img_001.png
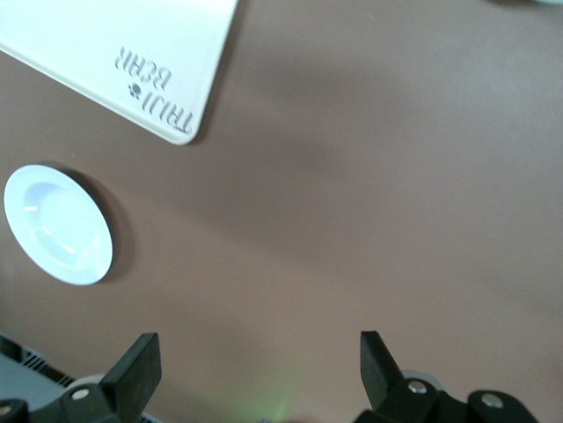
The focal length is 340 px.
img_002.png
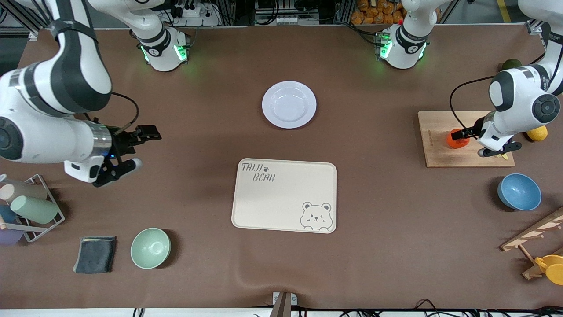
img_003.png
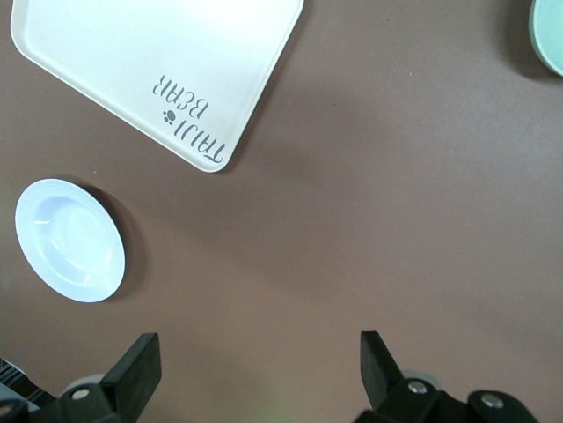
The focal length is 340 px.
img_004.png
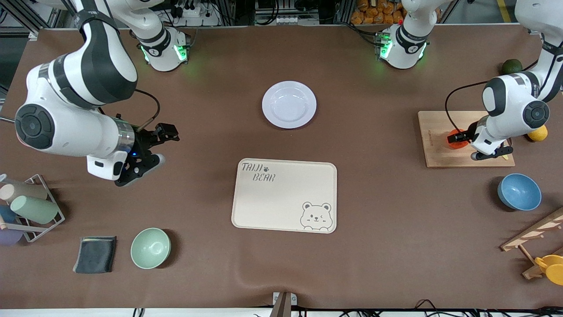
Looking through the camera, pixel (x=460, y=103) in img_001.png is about 36.0 cm away.
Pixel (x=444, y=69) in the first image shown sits 35.3 cm from the camera.
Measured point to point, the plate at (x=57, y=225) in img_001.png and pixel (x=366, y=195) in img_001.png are 53.6 cm apart.
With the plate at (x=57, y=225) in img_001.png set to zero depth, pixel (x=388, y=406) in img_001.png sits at -50.4 cm.
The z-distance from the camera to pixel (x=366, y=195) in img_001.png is 42.7 cm.
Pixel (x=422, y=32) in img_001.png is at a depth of 34.6 cm.
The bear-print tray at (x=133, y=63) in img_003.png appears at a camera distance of 46.8 cm.
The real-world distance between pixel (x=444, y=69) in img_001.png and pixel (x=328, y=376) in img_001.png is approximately 47.6 cm.
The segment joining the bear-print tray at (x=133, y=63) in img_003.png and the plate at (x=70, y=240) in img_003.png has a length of 32.6 cm.
